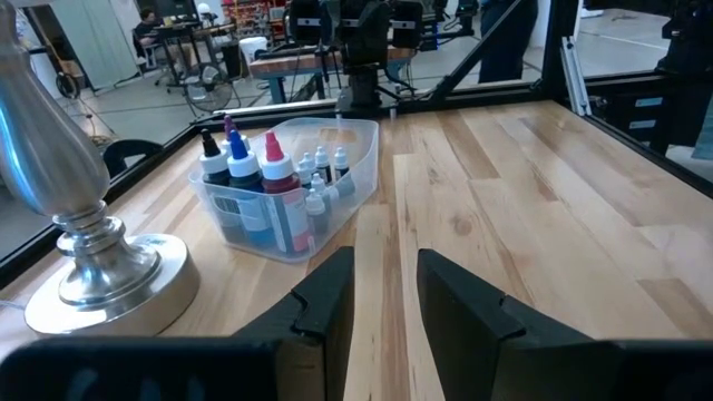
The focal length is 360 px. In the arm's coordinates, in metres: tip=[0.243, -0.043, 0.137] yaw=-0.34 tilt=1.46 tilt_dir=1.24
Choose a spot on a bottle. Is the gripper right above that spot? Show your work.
Bottle: at (281, 179)
Going straight down, the gripper lands: below the image
Gap right in the image: about -0.088 m
Gap up in the image: about 0.217 m
Image right, in the arm's axes = (cos(yaw), sin(yaw)) = (cos(-0.34), sin(-0.34)) = (0.943, -0.333)
Image up, in the arm's axes = (-sin(yaw), cos(yaw)) = (0.333, 0.943)
Move = gap right * image right + gap up * image up = -0.088 * (0.943, -0.333) + 0.217 * (0.333, 0.943) = (-0.011, 0.234) m
Target = tip + move = (0.243, -0.043) + (-0.011, 0.234) = (0.232, 0.191) m
Length of the move = sqrt((-0.011)^2 + 0.234^2) = 0.234 m
Lined up (within 0.02 m)? 0.234 >= 0.02, so no
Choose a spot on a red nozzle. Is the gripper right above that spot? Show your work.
Red nozzle: at (275, 155)
Going straight down, the gripper lands: below the image
Gap right in the image: about -0.091 m
Gap up in the image: about 0.224 m
Image right, in the arm's axes = (cos(yaw), sin(yaw)) = (cos(-0.34), sin(-0.34)) = (0.943, -0.333)
Image up, in the arm's axes = (-sin(yaw), cos(yaw)) = (0.333, 0.943)
Move = gap right * image right + gap up * image up = -0.091 * (0.943, -0.333) + 0.224 * (0.333, 0.943) = (-0.011, 0.242) m
Target = tip + move = (0.243, -0.043) + (-0.011, 0.242) = (0.232, 0.199) m
Length of the move = sqrt((-0.011)^2 + 0.242^2) = 0.242 m
Lined up (within 0.02 m)? 0.242 >= 0.02, so no
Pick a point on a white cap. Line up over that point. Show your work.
White cap: at (243, 167)
Going straight down, the gripper lands: below the image
Gap right in the image: about -0.125 m
Gap up in the image: about 0.228 m
Image right, in the arm's axes = (cos(yaw), sin(yaw)) = (cos(-0.34), sin(-0.34)) = (0.943, -0.333)
Image up, in the arm's axes = (-sin(yaw), cos(yaw)) = (0.333, 0.943)
Move = gap right * image right + gap up * image up = -0.125 * (0.943, -0.333) + 0.228 * (0.333, 0.943) = (-0.042, 0.257) m
Target = tip + move = (0.243, -0.043) + (-0.042, 0.257) = (0.201, 0.214) m
Length of the move = sqrt((-0.042)^2 + 0.257^2) = 0.260 m
Lined up to begin with (within 0.02 m)? 0.260 >= 0.02, so no
